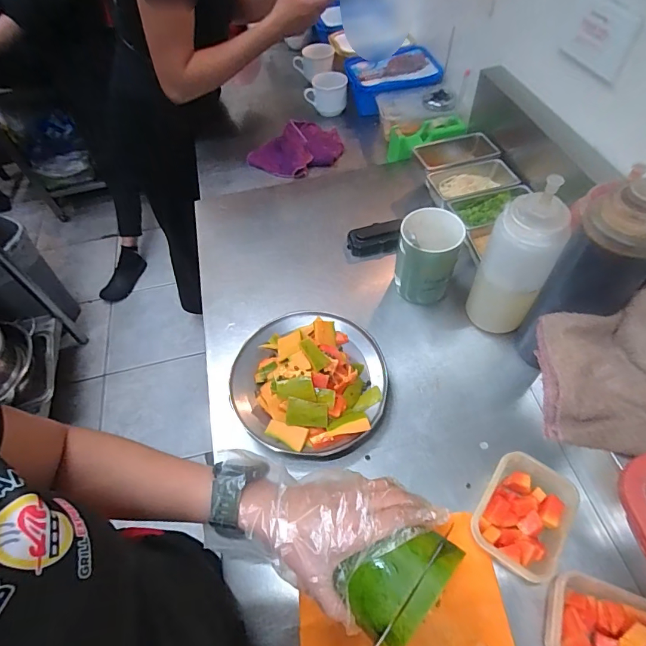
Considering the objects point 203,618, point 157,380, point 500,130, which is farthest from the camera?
point 157,380

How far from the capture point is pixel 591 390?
415 mm

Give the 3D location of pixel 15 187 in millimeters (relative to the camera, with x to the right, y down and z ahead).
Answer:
(-1545, -682, 2058)

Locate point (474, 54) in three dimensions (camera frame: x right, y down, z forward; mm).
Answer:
(291, -517, 789)

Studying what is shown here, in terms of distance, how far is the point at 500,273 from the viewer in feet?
1.663

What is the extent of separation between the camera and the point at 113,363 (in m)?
1.557

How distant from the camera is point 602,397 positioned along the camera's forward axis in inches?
16.22

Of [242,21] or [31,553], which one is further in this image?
[242,21]

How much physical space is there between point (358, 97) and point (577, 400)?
2.622ft

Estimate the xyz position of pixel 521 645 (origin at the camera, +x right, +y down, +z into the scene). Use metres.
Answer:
(0.199, 0.324, 0.412)

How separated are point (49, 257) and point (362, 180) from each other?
1596 mm

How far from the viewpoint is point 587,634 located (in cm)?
37.5

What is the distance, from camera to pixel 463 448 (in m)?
0.501

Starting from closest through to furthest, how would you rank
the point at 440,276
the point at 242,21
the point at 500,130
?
the point at 440,276, the point at 500,130, the point at 242,21

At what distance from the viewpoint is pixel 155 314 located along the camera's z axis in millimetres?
1701

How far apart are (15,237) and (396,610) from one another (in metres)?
1.491

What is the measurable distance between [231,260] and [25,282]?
108.6 cm

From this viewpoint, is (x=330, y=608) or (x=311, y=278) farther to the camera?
(x=311, y=278)

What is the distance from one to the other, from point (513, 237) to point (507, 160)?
0.311 meters

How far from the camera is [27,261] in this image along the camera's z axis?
135.7cm

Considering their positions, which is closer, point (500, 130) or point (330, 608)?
point (330, 608)

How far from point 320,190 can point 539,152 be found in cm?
38.4

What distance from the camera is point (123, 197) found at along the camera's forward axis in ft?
6.320
